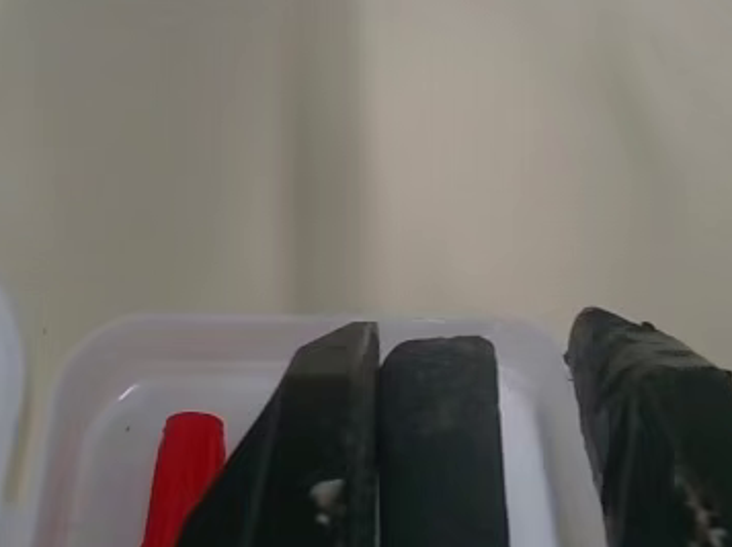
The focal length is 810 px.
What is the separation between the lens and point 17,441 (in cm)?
13.0

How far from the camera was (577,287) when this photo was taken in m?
0.156

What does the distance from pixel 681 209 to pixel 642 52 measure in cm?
4.6

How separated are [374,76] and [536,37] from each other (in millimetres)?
42

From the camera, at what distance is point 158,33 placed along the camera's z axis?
0.601ft

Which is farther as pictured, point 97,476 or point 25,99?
point 25,99

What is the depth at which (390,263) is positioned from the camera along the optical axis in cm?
15.6

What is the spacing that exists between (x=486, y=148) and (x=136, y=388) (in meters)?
0.087

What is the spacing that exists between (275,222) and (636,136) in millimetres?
82

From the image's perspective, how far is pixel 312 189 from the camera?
164mm

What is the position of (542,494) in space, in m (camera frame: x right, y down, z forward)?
(0.029, 0.037, 0.132)

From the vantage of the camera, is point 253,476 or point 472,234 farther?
point 472,234

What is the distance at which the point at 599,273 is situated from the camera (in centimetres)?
15.8

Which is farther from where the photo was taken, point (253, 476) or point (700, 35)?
point (700, 35)

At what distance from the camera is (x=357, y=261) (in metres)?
0.156

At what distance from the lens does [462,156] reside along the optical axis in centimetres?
17.1

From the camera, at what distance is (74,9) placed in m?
0.185

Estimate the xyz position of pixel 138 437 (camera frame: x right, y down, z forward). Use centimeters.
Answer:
(-3.7, 2.7, 13.2)

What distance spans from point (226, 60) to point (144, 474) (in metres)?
0.094

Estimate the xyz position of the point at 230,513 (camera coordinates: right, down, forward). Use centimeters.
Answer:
(-1.1, 1.9, 6.6)

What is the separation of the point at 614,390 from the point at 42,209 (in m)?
0.119

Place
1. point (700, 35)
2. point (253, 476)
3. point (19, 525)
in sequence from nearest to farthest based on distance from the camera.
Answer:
point (253, 476), point (19, 525), point (700, 35)

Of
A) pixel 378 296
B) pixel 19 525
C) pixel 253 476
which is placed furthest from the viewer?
pixel 378 296
